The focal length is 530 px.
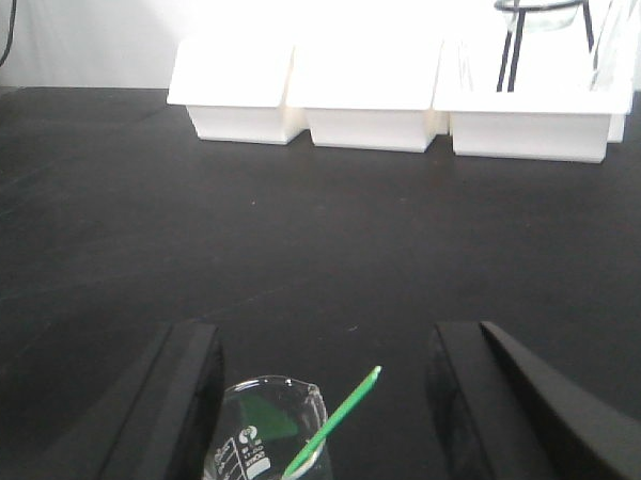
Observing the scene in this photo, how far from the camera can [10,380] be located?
1.074 feet

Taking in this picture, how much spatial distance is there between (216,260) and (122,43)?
2.181ft

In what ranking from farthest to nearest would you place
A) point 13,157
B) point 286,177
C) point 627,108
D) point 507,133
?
1. point 13,157
2. point 286,177
3. point 507,133
4. point 627,108

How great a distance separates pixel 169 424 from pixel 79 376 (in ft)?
0.884

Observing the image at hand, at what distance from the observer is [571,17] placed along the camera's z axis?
0.456 metres

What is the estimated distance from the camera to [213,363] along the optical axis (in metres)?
0.108

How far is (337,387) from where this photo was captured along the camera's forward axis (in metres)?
0.284

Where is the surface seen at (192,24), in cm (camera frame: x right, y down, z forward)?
(-20.0, -34.0, 82.3)

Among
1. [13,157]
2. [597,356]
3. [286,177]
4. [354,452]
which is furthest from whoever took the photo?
[13,157]

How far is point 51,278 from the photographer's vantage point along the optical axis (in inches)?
16.65

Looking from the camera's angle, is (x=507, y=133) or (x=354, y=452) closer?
(x=354, y=452)

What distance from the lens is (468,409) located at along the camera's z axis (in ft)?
0.300

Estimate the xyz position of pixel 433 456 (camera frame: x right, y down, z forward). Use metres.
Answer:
(0.051, 0.097, 0.242)

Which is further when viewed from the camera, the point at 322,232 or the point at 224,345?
the point at 322,232

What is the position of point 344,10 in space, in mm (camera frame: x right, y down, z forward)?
(32, -308, 696)

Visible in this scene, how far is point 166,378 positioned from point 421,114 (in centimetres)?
44.4

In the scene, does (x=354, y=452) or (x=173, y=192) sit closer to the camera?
(x=354, y=452)

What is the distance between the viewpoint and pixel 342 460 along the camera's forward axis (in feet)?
0.808

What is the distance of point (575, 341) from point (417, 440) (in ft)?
0.351

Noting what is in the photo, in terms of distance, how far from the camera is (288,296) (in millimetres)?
359

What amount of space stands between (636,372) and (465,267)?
0.394ft

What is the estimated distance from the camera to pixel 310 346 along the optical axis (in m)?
0.314

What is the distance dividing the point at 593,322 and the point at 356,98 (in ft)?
1.015
